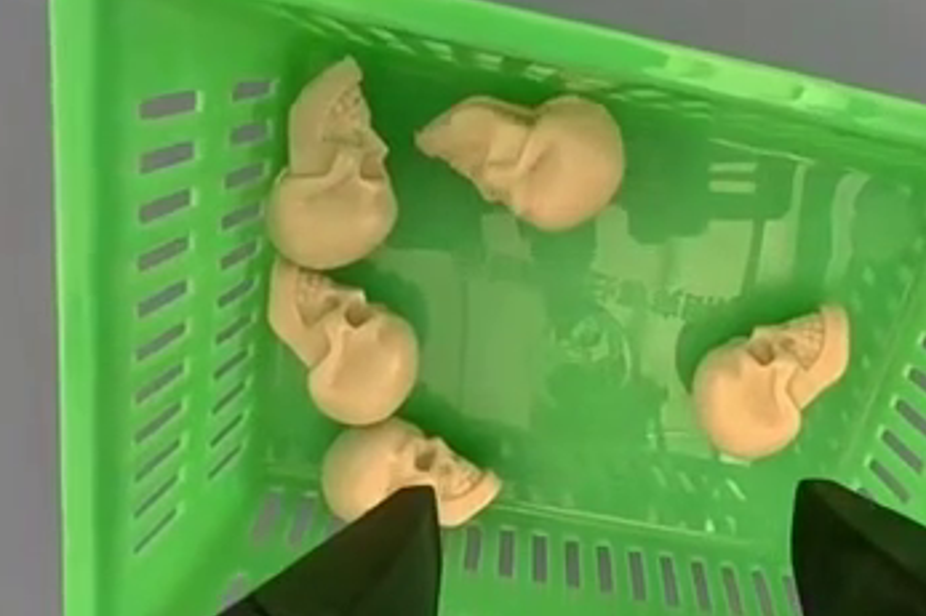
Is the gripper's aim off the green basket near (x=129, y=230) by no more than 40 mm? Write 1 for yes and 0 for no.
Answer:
0
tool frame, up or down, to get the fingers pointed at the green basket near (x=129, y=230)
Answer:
It's up in the gripper's frame.
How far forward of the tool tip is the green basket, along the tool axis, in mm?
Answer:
Something like 17 mm.
